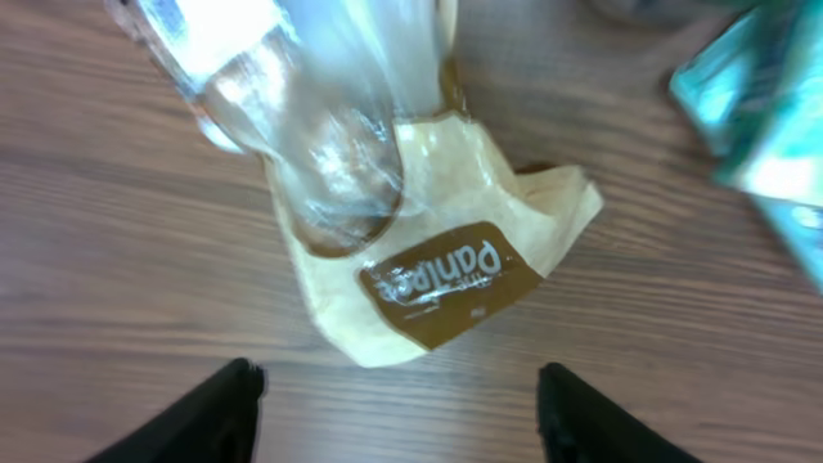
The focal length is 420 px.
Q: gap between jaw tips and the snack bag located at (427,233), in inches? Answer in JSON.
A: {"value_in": 3.2}
